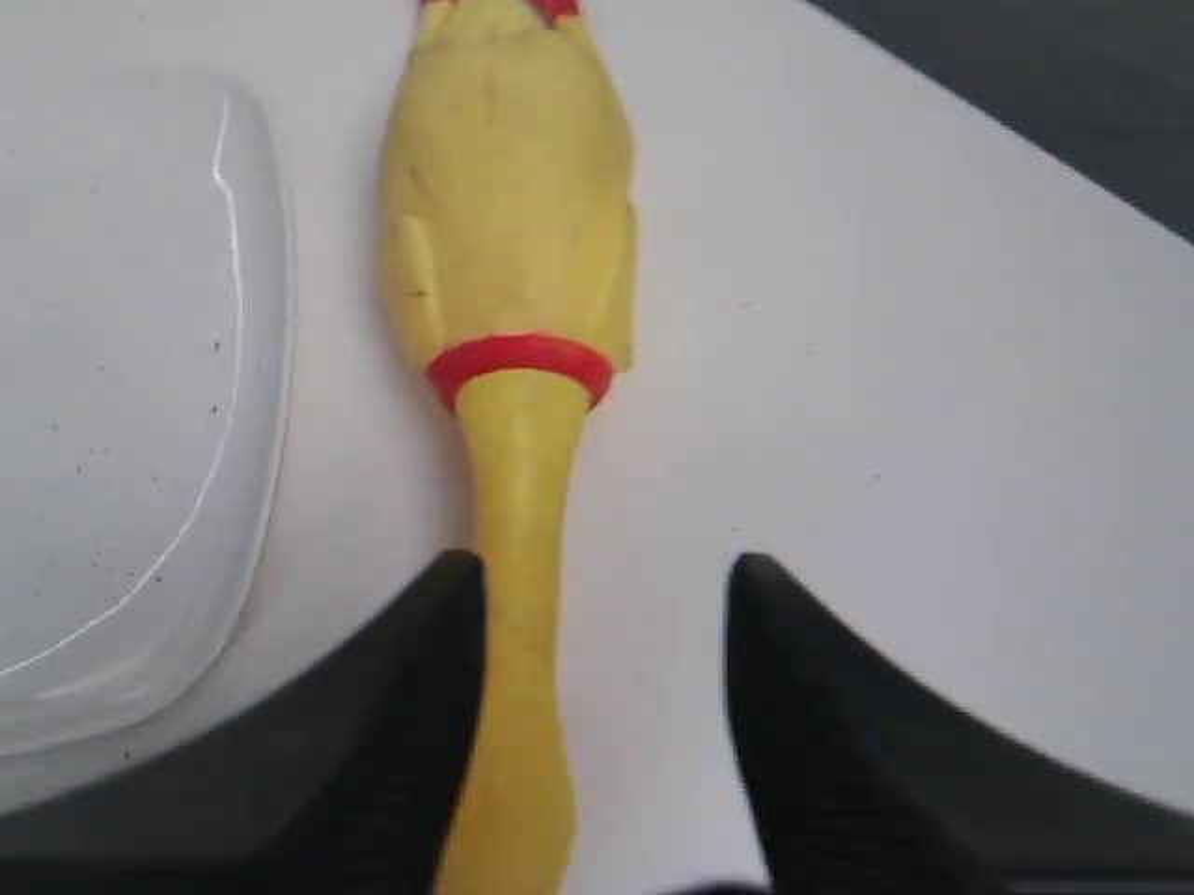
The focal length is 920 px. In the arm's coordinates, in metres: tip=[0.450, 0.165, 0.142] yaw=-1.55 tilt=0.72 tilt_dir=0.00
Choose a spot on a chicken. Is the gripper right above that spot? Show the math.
Chicken: at (515, 245)
Going straight down, the gripper lands at: (576, 721)
Error right in the image: about -0.020 m
Error up in the image: about 0.123 m
Image right, in the arm's axes = (cos(yaw), sin(yaw)) = (cos(-1.55), sin(-1.55)) = (0.021, -1.000)
Image up, in the arm's axes = (-sin(yaw), cos(yaw)) = (1.000, 0.021)
Move = error right * image right + error up * image up = -0.020 * (0.021, -1.000) + 0.123 * (1.000, 0.021) = (0.123, 0.023) m
Goal = tip + move = (0.450, 0.165) + (0.123, 0.023) = (0.573, 0.188) m
Distance to move = sqrt(0.123^2 + 0.023^2) = 0.125 m
Lined up (within 0.02 m)? 0.125 >= 0.02, so no
